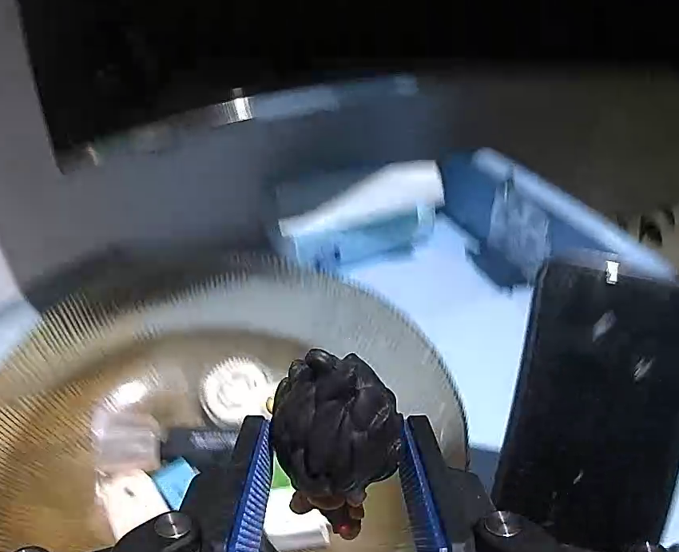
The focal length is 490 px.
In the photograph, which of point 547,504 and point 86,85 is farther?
point 86,85

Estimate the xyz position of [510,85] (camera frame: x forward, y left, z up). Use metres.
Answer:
(0.509, -0.194, 0.218)

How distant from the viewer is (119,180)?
1.238 feet

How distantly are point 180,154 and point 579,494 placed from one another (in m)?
0.374

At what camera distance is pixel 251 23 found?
0.257 metres

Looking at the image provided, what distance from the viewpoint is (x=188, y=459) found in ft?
0.877

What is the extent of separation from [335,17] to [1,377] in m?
0.300

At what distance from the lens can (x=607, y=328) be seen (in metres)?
0.174

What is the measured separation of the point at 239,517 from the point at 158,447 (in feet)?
0.719

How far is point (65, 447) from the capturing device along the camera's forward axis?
0.264 meters

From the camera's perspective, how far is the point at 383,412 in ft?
0.371

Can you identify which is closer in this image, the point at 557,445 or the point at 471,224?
the point at 557,445

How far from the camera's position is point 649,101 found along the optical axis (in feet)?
2.122

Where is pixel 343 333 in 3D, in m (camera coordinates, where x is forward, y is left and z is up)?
(0.320, -0.002, -0.037)

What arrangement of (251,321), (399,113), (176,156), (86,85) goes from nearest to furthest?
(86,85)
(251,321)
(176,156)
(399,113)

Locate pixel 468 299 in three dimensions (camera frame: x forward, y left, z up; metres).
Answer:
(0.400, -0.107, -0.019)

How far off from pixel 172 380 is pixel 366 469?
0.252 metres

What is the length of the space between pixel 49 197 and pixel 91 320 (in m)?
0.133

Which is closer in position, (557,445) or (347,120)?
(557,445)

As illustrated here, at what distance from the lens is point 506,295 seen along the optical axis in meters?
0.403

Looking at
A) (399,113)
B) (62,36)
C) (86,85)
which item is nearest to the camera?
(62,36)

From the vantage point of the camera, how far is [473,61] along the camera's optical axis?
33.8 centimetres
